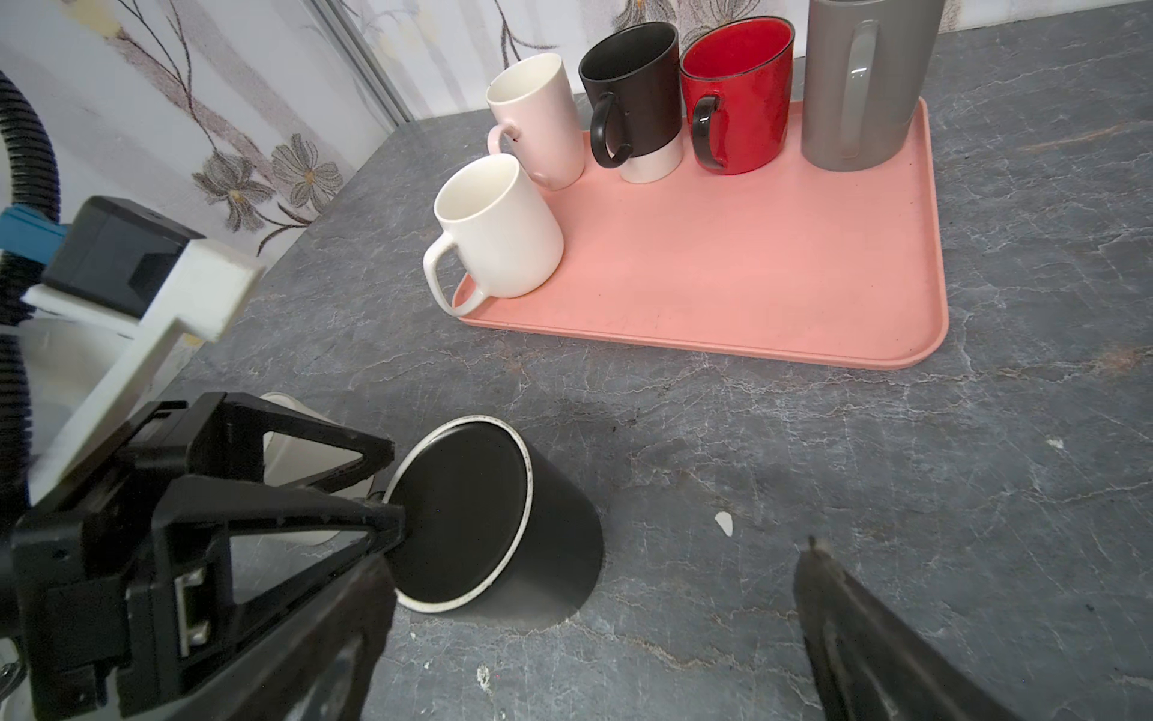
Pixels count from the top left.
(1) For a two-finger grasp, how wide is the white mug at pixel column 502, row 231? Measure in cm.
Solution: Approximately 11.4 centimetres.
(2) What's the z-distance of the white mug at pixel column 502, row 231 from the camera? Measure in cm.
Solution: Approximately 32.6 centimetres.
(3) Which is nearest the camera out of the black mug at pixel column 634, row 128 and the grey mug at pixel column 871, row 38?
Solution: The grey mug.
